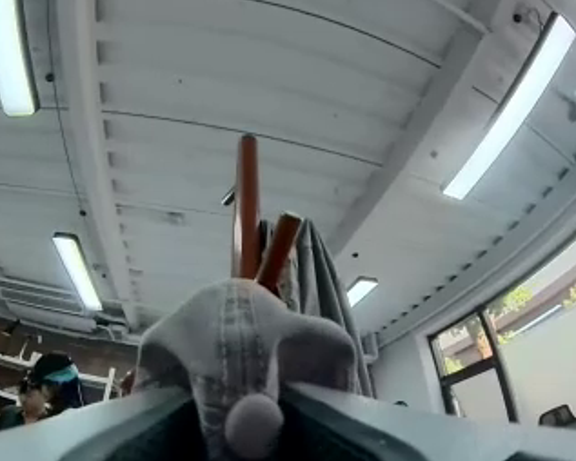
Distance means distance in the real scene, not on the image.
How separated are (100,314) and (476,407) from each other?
4999mm

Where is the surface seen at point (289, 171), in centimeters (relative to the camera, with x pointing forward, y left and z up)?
(188.5, -1.7, 40.7)

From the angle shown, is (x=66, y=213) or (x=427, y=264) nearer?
(x=66, y=213)

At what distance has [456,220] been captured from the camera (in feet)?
7.986

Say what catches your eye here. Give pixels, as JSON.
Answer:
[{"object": "cap", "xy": [244, 336]}]

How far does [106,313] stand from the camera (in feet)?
9.767

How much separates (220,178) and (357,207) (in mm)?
1038

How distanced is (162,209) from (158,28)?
50.78 inches

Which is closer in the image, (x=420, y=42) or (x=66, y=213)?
(x=420, y=42)

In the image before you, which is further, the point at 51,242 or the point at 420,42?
the point at 51,242

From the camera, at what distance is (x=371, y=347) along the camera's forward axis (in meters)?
4.104

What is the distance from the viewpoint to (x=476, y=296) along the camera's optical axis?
9.867ft

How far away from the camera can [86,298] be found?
2.212m

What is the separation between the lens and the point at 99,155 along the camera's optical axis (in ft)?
4.881

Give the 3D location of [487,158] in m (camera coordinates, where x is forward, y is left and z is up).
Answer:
(1.447, -1.162, 0.427)

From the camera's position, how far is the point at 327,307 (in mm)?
274

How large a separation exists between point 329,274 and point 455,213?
253.8 centimetres

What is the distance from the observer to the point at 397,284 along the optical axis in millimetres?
3186
